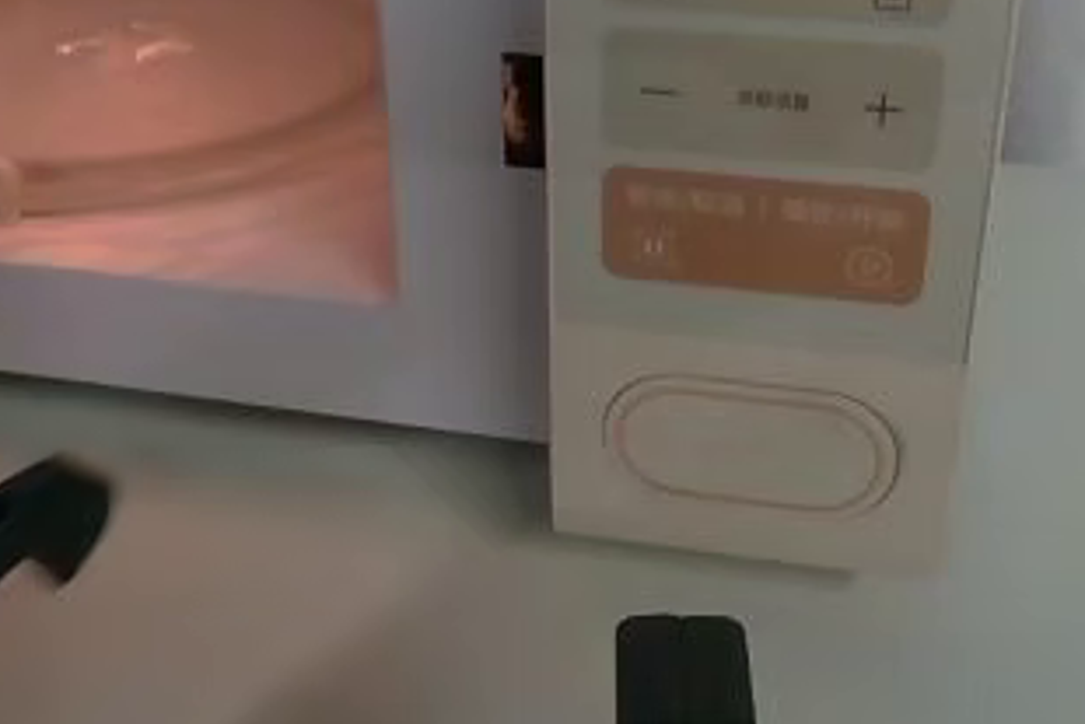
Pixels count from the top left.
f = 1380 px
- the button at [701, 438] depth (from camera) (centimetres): 27.0
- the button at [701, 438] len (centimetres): 5.6
